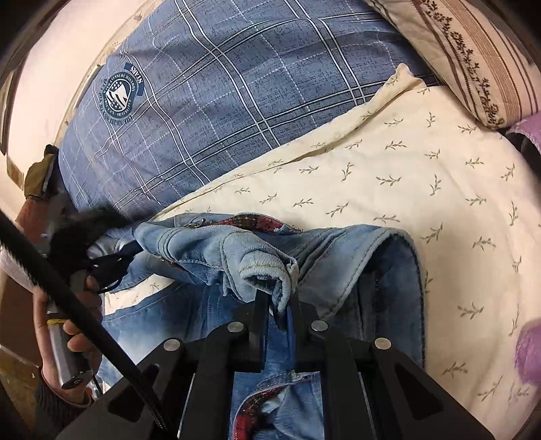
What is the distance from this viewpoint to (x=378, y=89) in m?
0.217

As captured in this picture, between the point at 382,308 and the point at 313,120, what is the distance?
26.5cm

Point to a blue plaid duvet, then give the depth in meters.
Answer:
[216,112], 0.297 meters

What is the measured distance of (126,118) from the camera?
1.055 ft

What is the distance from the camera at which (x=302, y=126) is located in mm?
285

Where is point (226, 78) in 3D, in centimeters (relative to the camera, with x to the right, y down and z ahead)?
(-7.6, -24.3, 26.4)

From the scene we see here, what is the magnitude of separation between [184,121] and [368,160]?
1.023 feet

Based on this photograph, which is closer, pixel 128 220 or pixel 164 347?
pixel 164 347

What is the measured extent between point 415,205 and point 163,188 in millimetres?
444

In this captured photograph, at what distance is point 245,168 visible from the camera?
13.13 inches

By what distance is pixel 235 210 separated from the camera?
0.924 feet

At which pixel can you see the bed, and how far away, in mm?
(439,176), 151 mm

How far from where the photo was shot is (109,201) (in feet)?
1.499

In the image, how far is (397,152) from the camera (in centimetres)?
19.3

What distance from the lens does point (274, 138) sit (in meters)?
0.308

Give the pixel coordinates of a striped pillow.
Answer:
(473, 50)

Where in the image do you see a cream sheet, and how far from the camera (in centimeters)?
[405,176], 17.4 centimeters

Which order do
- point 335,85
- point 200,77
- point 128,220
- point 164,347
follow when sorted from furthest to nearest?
1. point 128,220
2. point 200,77
3. point 335,85
4. point 164,347

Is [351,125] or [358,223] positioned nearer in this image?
[358,223]

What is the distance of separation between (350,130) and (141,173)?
423mm

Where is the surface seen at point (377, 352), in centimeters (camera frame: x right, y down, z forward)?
(3.9, 4.5, 6.1)
